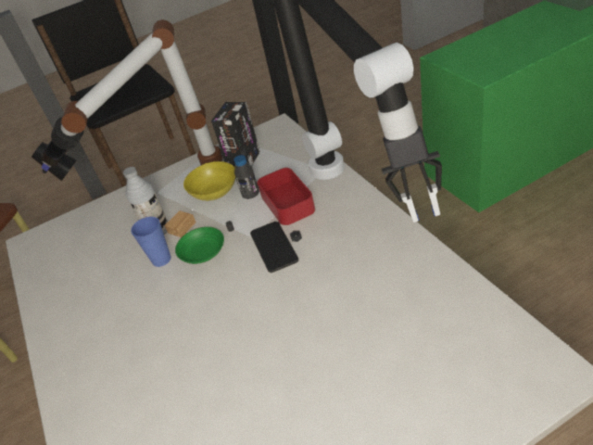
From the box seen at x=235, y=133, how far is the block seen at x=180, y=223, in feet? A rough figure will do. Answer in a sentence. I'd say 1 foot.
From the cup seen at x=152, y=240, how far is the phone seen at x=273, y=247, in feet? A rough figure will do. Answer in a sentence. I'd say 1 foot.
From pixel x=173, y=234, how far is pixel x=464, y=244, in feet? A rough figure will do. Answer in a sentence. I'd say 4 feet.
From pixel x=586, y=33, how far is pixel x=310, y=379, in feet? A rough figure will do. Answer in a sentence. I'd say 6 feet.
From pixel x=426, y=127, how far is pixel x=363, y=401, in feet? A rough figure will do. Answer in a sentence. I'd say 5 feet.
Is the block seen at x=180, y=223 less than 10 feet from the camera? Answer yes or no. Yes
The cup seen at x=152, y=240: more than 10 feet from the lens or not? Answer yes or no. No
